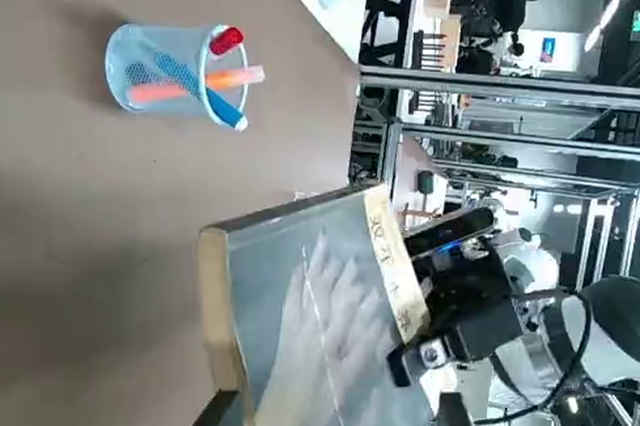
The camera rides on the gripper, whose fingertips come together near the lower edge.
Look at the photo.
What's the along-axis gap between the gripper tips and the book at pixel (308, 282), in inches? 2.7
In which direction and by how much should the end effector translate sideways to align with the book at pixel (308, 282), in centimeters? left by 2.0
